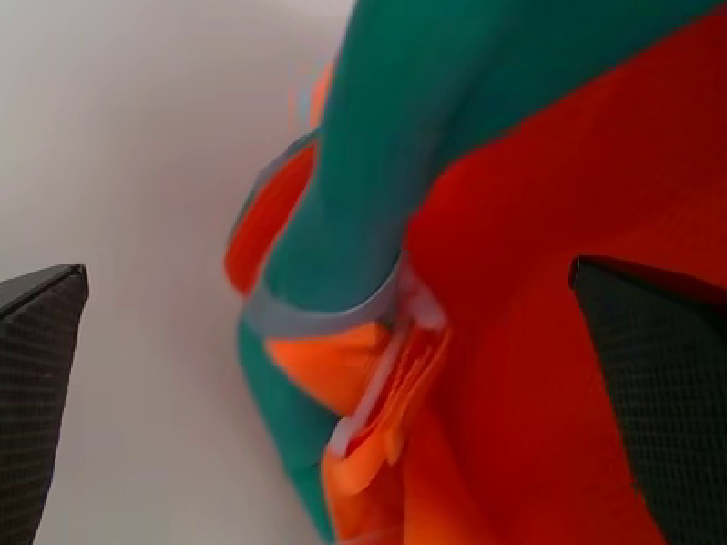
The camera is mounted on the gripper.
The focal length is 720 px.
[request] Does the spot at (713, 476) lie farther from the camera than the spot at (593, 299)?
[reply] no
[request] the camera and the teal strap at pixel (434, 132) less than 21 centimetres apart?
[reply] yes
[request] Let me know the depth of the spot at (35, 298). Round it.
[reply] The spot at (35, 298) sits 8 centimetres from the camera.
[request] Tell me how far it is between the spot at (61, 308) and the teal strap at pixel (434, 132). Round it.
[reply] The direct distance between the spot at (61, 308) and the teal strap at pixel (434, 132) works out to 5 centimetres.
